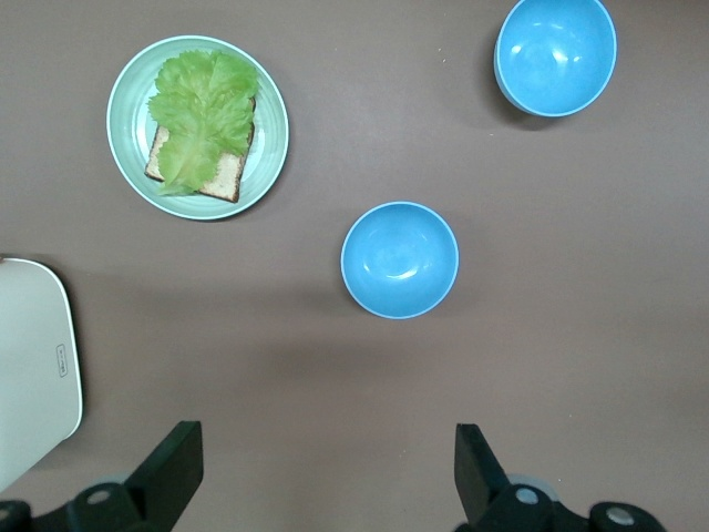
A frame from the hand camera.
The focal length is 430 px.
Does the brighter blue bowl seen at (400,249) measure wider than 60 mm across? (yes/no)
Yes.
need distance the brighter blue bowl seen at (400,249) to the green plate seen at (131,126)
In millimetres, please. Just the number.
341
